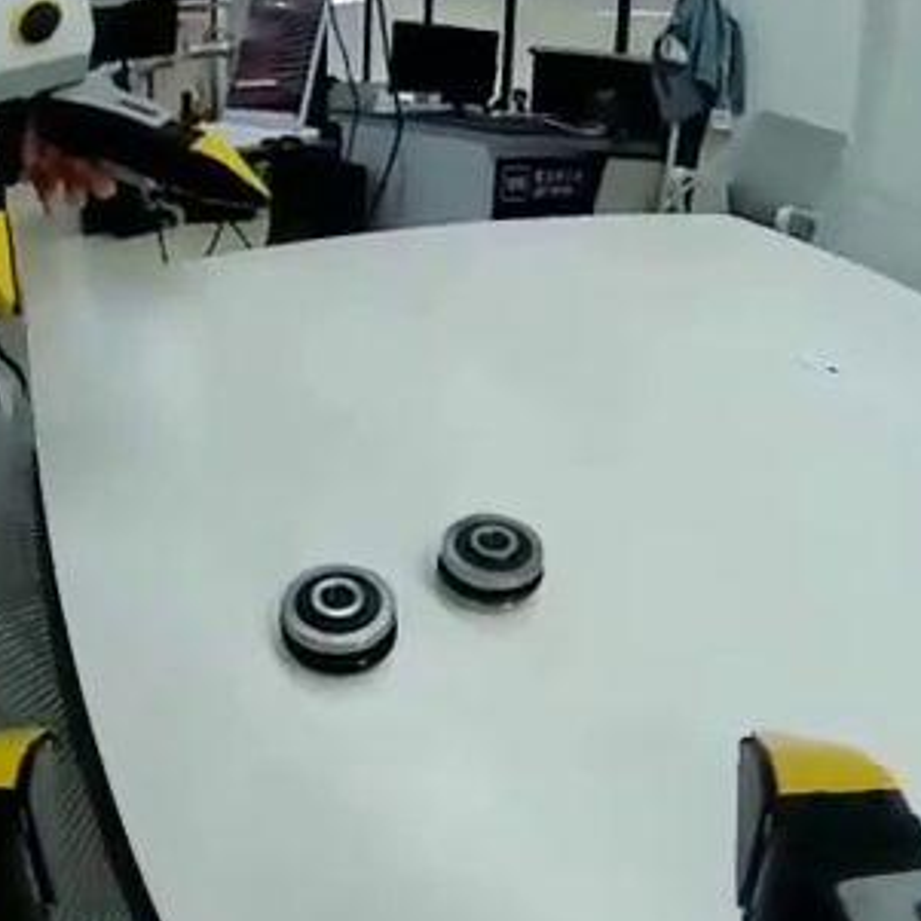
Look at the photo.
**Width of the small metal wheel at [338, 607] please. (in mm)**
Roughly 42 mm.

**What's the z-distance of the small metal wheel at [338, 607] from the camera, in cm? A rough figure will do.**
About 23 cm.

